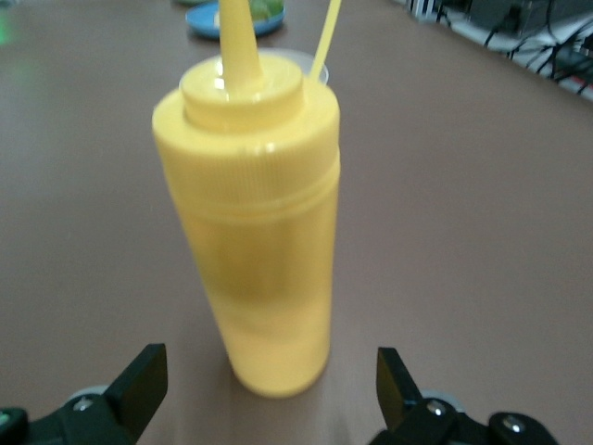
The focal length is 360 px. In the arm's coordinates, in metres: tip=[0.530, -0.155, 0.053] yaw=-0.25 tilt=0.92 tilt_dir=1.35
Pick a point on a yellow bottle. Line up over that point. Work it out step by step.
Yellow bottle: at (249, 212)
Spot straight below the gripper: (275, 354)
Offset right in the picture ≈ 0.001 m
Offset up in the picture ≈ -0.001 m
Picture right, in the arm's axes = (cos(yaw), sin(yaw)) = (cos(-0.25), sin(-0.25)) = (0.969, -0.247)
Picture up, in the arm's axes = (-sin(yaw), cos(yaw)) = (0.247, 0.969)
Move = offset right × picture right + offset up × picture up = 0.001 × (0.969, -0.247) + (-0.001) × (0.247, 0.969) = (0.001, -0.001) m
Goal = tip + move = (0.530, -0.155) + (0.001, -0.001) = (0.531, -0.156) m
Distance to move = √(0.001² + (-0.001)²) = 0.001 m
Already lined up (within 0.02 m)? 0.001 < 0.02, so yes
